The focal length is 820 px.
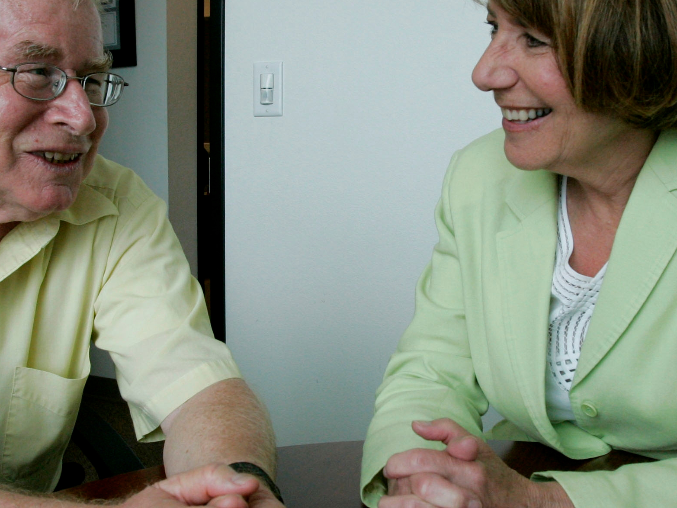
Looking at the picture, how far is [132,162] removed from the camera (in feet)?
13.5

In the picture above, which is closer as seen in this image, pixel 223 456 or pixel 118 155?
pixel 223 456

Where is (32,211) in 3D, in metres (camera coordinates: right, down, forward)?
(-0.46, -0.06, 1.19)

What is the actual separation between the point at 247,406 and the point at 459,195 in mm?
488

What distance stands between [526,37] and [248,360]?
156 cm

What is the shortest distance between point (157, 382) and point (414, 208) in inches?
47.2

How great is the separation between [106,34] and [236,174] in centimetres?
212

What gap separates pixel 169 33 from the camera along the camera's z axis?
4041 mm

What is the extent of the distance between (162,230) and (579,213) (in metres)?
0.69

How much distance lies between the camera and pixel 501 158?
1.37 meters

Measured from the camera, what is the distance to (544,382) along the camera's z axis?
123cm

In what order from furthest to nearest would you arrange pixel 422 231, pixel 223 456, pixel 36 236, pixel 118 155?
pixel 118 155, pixel 422 231, pixel 36 236, pixel 223 456

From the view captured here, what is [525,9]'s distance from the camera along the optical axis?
1.13m

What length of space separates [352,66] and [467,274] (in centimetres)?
113

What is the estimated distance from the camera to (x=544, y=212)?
1281 millimetres

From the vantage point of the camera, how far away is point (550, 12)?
1.11 m

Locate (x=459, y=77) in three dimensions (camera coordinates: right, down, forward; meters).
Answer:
(0.32, -0.47, 2.18)

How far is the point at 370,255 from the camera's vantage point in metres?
2.32

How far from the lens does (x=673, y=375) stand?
116cm

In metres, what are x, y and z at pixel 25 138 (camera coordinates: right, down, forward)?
(-0.45, -0.17, 1.16)

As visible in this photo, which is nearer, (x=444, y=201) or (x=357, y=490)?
(x=357, y=490)

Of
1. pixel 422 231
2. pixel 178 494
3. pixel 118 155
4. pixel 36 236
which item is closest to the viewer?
pixel 178 494

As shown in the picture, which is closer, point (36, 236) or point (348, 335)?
point (36, 236)
